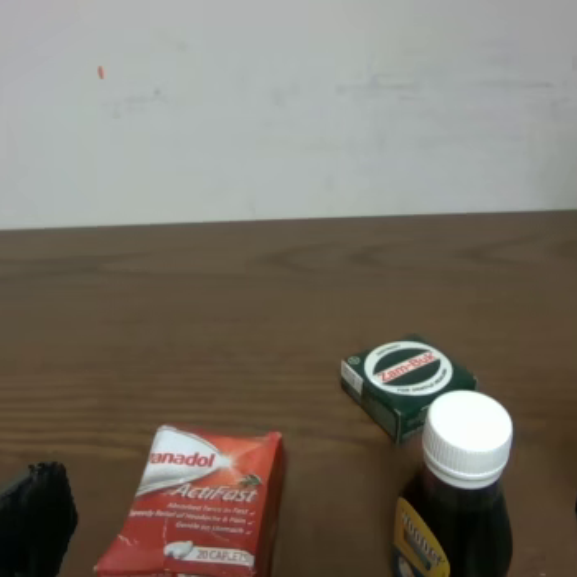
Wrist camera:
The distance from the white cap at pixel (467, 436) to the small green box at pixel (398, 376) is 0.158 meters.
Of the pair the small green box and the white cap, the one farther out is the small green box.
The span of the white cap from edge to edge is 0.029 meters.
